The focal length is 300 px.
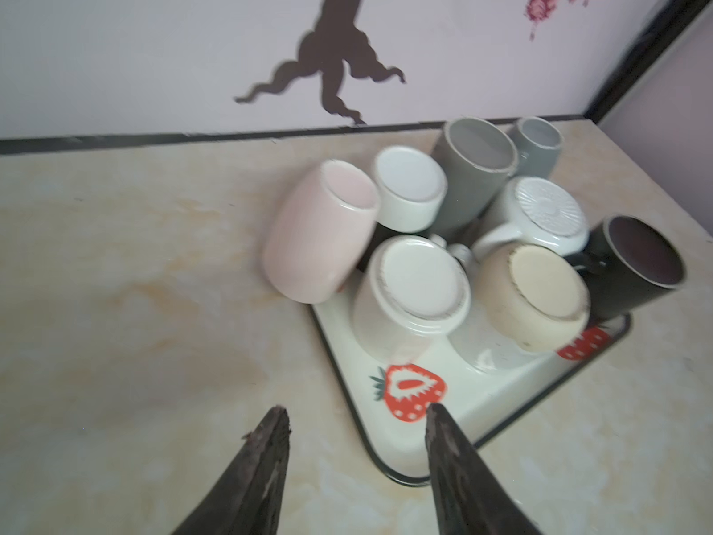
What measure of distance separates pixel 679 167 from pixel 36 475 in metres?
0.946

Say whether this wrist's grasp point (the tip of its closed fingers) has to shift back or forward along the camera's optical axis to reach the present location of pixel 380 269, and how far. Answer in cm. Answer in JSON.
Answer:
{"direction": "forward", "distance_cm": 13.4}

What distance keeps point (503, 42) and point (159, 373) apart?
616 millimetres

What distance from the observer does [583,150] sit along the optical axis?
21.99 inches

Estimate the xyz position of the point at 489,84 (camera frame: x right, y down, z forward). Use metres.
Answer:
(0.234, -0.302, 0.518)

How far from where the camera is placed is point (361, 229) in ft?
0.760

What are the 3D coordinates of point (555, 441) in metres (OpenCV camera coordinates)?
(0.183, 0.148, 0.282)

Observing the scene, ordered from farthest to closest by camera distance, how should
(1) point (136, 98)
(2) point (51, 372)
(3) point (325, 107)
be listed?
(3) point (325, 107) → (1) point (136, 98) → (2) point (51, 372)

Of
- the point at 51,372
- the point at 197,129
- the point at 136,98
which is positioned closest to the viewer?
the point at 51,372

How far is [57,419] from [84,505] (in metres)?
0.059

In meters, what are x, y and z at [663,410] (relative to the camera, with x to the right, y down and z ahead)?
(0.320, 0.139, 0.320)

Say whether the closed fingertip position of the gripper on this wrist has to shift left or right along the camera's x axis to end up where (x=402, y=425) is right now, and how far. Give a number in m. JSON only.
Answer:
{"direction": "right", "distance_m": 0.040}

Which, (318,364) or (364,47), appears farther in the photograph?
(364,47)

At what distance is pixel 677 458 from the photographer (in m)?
0.298

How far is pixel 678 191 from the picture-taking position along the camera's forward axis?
1.868 ft

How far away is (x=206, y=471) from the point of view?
219mm

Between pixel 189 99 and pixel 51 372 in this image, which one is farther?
pixel 189 99

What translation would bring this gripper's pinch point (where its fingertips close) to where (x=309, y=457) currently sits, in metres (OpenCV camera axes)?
(-0.034, 0.089, 0.140)

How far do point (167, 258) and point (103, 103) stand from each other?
20.9 cm

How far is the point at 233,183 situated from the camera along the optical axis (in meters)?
0.349

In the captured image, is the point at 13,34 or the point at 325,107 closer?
the point at 13,34

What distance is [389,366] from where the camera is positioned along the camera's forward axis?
0.281 m

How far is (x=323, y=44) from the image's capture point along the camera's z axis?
14.86 inches

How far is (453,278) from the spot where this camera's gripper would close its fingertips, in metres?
0.171

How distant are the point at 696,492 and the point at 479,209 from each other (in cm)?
31.2

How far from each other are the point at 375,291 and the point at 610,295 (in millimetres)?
235

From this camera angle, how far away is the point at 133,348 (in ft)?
0.804
